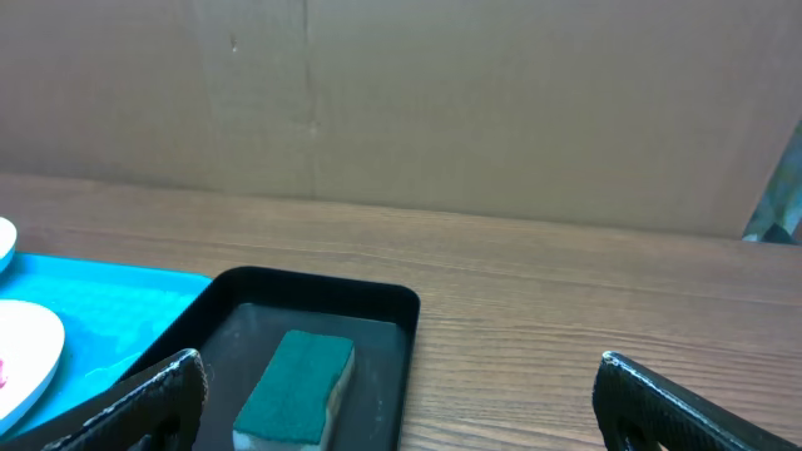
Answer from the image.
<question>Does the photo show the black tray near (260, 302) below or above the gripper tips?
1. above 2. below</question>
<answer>1</answer>
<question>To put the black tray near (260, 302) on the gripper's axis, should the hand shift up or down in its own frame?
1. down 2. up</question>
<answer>1</answer>
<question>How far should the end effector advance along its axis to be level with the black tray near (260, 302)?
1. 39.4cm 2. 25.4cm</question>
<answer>2</answer>
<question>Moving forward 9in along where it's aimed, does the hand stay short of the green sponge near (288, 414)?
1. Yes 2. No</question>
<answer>2</answer>
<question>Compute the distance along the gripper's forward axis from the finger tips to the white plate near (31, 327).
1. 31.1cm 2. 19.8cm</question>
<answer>2</answer>
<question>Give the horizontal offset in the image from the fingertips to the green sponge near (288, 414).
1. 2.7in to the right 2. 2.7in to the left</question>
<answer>2</answer>
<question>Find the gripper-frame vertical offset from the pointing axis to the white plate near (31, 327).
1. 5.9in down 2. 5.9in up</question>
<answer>1</answer>
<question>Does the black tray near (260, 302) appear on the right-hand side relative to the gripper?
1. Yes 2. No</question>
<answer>2</answer>
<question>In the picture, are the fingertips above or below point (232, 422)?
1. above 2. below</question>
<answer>1</answer>
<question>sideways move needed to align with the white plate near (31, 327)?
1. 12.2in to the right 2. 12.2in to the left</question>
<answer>2</answer>
